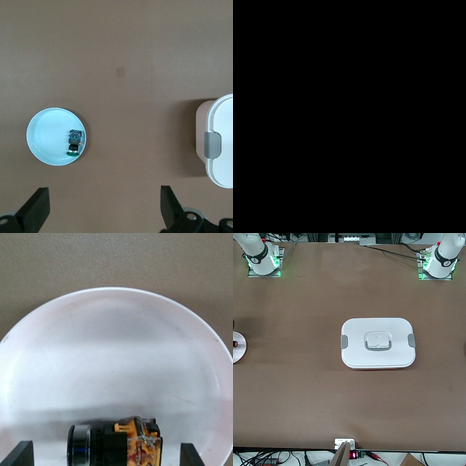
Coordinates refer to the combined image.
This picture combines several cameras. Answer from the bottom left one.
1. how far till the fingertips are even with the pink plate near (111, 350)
2.5cm
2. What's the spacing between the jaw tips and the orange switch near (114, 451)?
1.0cm
